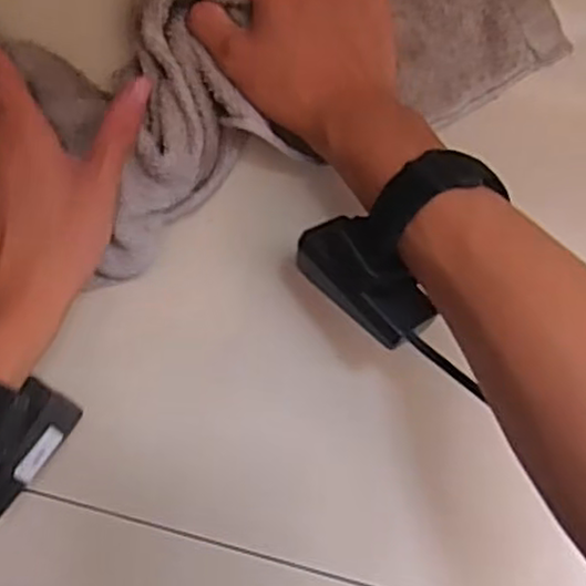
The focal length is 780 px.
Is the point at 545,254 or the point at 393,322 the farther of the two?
the point at 393,322

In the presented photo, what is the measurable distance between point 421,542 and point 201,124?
0.27 meters

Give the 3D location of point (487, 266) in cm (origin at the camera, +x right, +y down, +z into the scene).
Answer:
(7.4, -1.1, 30.7)

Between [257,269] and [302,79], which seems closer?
[302,79]

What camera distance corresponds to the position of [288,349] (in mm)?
458

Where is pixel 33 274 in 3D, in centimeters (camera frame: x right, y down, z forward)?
(-12.6, -0.9, 36.9)

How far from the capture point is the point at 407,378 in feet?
1.51

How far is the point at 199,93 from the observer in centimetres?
39.0

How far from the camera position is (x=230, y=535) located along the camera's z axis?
476mm

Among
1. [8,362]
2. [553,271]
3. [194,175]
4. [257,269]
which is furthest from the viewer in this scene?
[257,269]

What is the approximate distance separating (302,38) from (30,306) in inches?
7.34

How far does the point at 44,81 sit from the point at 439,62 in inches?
8.43

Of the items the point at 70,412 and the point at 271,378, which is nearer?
the point at 70,412

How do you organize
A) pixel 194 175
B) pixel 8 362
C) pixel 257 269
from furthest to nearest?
pixel 257 269 > pixel 194 175 > pixel 8 362

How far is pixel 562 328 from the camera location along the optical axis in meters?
0.29

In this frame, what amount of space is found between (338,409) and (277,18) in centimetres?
22.4

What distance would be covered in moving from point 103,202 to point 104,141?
0.102 feet

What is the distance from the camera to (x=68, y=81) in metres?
0.40

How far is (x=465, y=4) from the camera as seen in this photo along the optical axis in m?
0.41

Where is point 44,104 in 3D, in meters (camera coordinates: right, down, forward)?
(-0.131, -0.099, 0.391)

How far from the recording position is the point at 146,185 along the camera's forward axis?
396 millimetres

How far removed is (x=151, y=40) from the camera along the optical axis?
381mm

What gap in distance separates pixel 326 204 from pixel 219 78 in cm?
9.1
